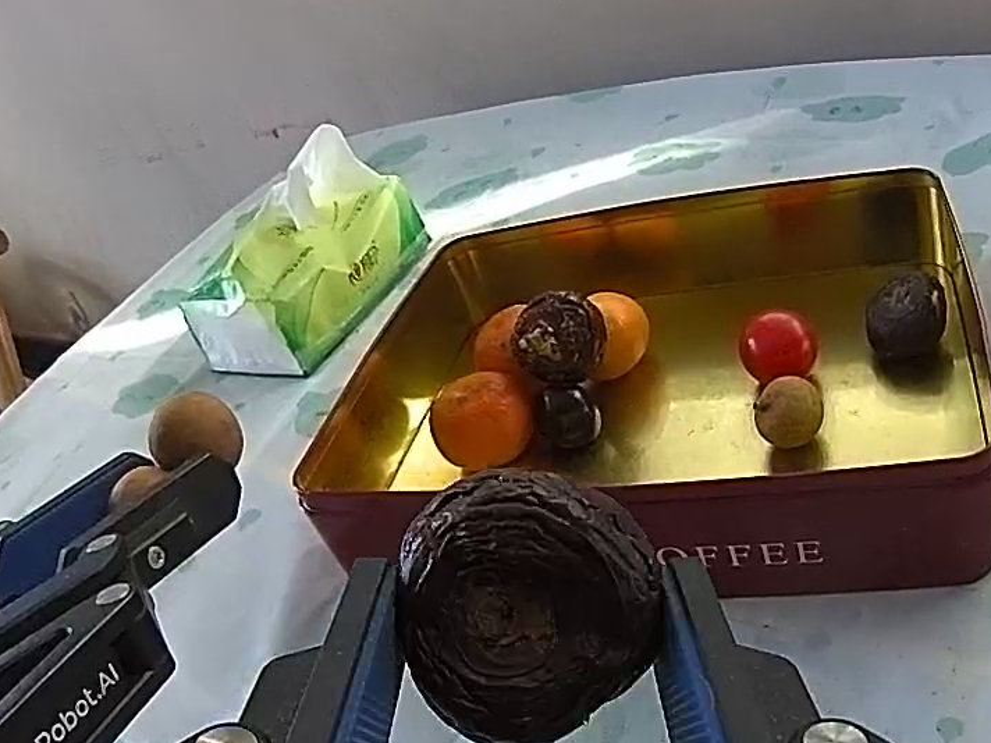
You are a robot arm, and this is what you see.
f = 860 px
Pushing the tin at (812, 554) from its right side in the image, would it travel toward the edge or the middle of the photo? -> The middle
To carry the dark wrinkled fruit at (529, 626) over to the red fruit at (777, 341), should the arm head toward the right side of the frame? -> Yes
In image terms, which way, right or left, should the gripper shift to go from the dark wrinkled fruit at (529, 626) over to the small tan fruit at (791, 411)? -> Right
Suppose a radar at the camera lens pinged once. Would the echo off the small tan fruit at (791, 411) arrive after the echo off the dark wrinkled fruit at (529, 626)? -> Yes
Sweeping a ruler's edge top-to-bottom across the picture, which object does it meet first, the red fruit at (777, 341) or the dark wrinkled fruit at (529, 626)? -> The red fruit
